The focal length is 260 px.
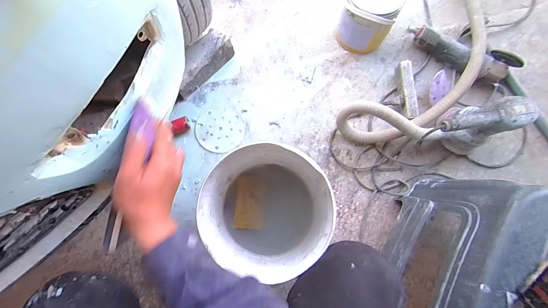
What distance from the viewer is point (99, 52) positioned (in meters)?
0.31

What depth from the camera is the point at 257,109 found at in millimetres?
801

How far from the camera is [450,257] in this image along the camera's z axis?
0.48 metres

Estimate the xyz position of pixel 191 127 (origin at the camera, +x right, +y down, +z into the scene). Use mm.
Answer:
(-246, -79, 785)

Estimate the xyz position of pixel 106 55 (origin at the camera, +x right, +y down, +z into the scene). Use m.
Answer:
(-0.203, -0.120, 0.320)

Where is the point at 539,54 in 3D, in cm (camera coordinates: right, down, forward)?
(84.4, -31.5, 84.0)

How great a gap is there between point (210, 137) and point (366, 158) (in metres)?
0.46

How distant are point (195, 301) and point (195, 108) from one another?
59.1 centimetres

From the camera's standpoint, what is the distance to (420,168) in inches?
30.02

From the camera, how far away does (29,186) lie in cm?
32.0

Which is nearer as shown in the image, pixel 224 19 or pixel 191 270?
pixel 191 270

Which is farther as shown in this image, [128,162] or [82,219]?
[82,219]

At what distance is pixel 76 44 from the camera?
0.28 meters

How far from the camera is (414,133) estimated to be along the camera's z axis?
2.295 feet

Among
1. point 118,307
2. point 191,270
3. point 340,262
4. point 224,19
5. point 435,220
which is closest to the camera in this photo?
point 191,270

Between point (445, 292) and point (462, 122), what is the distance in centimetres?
37.4

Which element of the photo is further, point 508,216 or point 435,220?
point 435,220

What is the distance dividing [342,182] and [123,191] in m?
0.57

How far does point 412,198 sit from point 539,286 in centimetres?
29.1

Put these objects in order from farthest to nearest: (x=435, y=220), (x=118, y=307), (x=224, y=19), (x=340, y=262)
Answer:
(x=224, y=19) → (x=435, y=220) → (x=118, y=307) → (x=340, y=262)

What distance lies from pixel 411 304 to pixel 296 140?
53.0 cm

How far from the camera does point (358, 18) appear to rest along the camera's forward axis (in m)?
0.72

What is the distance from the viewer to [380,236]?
72.3 centimetres
